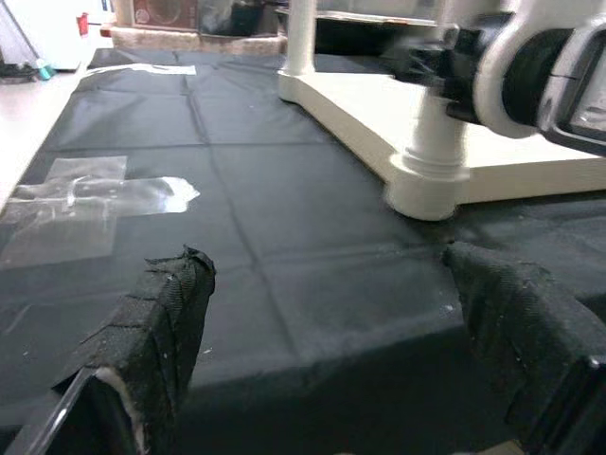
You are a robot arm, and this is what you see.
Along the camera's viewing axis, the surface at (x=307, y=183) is 33.6cm out.
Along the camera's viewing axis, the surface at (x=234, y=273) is 22.3cm out.
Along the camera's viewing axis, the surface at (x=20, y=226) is 24.0cm out.
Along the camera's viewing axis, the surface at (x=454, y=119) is 25.8cm out.
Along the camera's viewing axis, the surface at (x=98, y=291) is 19.9cm out.
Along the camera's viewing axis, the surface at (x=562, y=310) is 6.7cm out.
